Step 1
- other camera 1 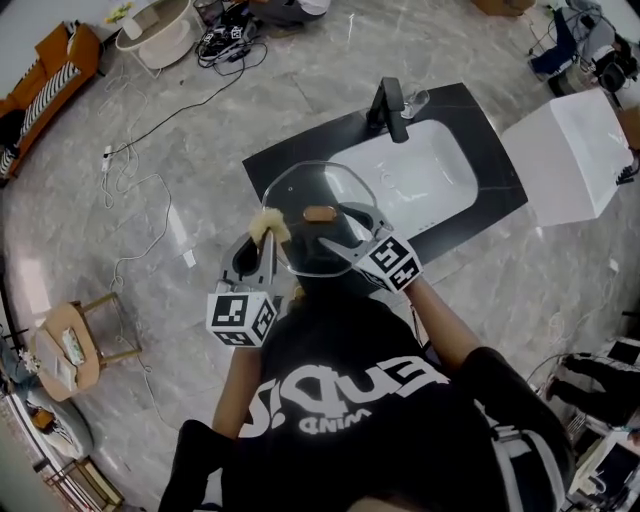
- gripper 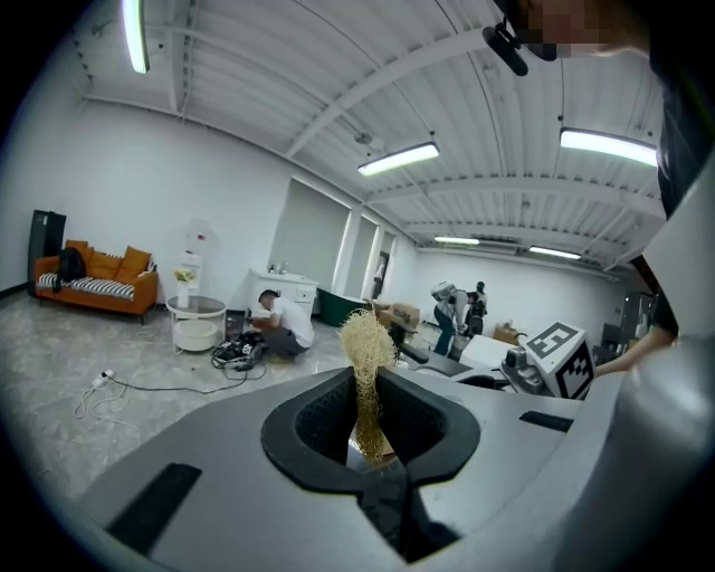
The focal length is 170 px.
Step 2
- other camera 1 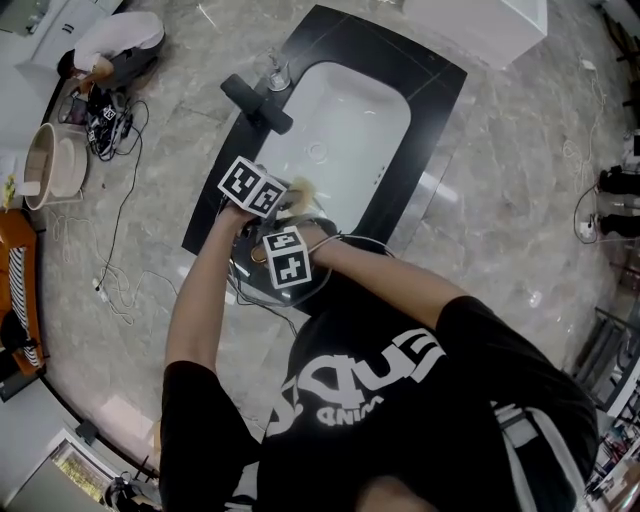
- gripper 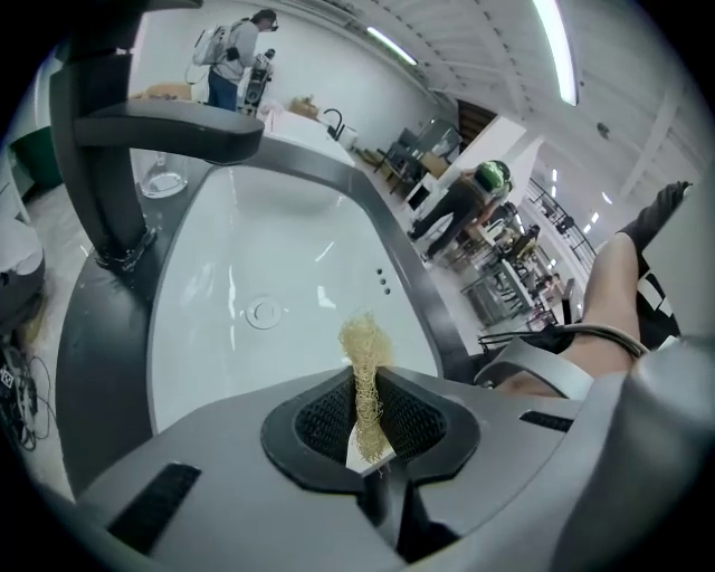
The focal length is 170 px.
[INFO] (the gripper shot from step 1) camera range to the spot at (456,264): 480 cm
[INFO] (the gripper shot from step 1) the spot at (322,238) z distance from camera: 336 cm
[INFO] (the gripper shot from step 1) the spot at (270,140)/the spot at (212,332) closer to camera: The spot at (212,332)
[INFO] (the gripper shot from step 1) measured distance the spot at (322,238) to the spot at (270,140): 200 cm
